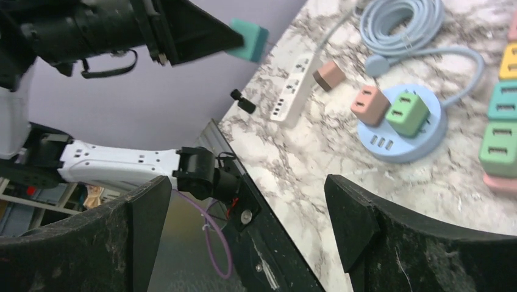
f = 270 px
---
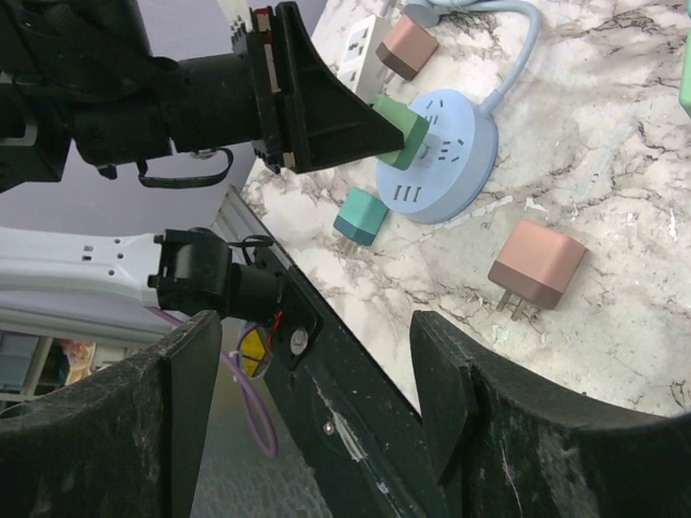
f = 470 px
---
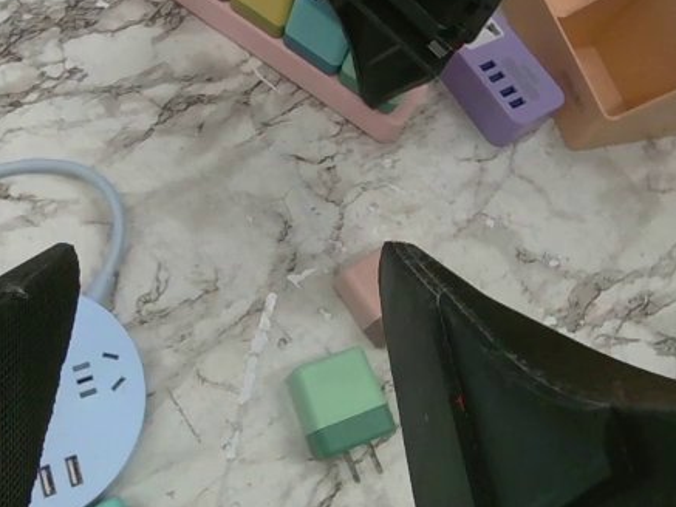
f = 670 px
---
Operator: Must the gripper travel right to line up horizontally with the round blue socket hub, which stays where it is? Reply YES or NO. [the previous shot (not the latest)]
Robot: YES.
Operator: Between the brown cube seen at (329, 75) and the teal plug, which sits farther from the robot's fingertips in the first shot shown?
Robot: The brown cube.
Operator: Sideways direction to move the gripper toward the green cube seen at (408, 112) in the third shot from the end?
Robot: Right.
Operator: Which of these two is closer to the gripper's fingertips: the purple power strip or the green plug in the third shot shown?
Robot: The green plug.
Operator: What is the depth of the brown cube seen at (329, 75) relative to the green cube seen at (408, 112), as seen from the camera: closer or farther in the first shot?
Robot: Farther.
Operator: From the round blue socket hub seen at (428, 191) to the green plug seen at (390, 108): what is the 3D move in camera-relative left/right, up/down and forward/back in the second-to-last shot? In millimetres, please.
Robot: 33 millimeters to the left / 57 millimeters up / 26 millimeters back.
